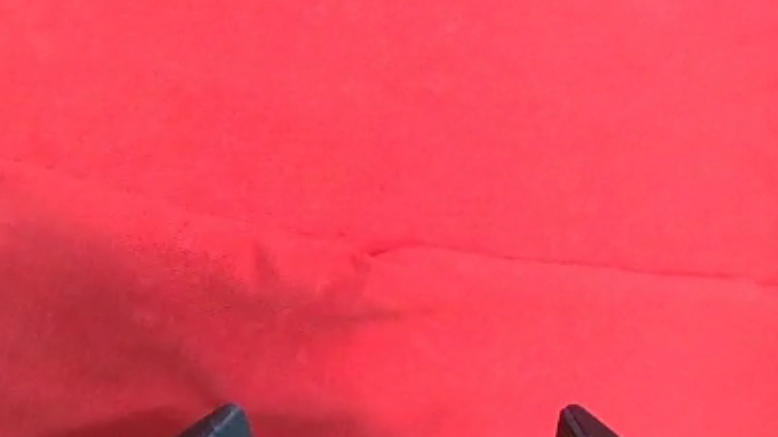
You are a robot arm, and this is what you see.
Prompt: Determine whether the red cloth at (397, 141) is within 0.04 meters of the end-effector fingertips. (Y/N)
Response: N

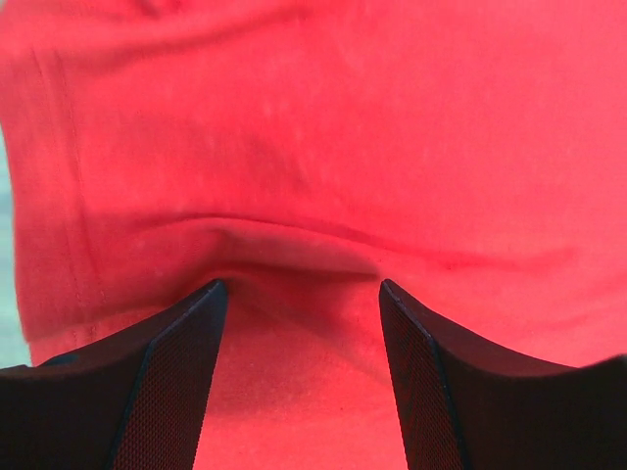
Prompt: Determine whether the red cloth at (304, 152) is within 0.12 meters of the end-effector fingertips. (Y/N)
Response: Y

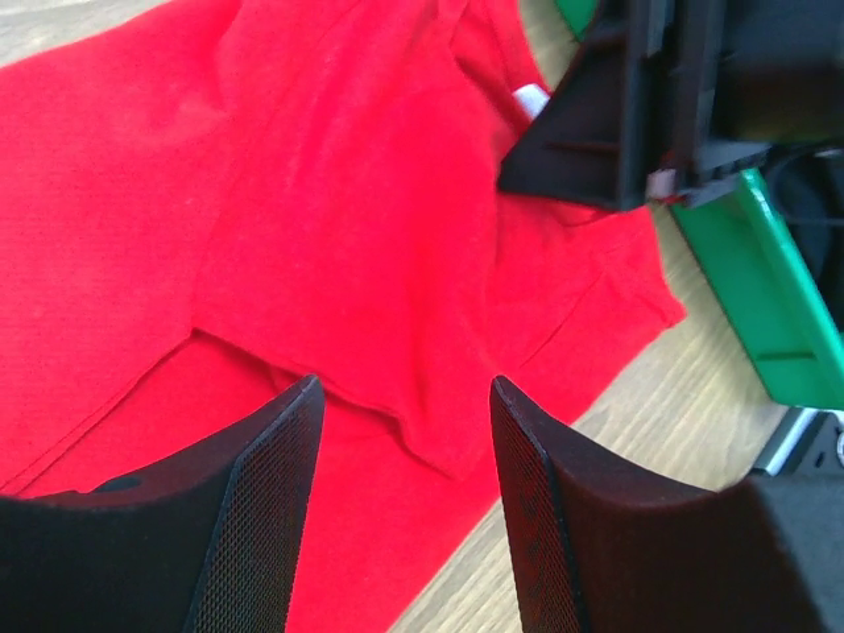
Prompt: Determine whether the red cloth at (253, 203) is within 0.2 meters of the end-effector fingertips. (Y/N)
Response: Y

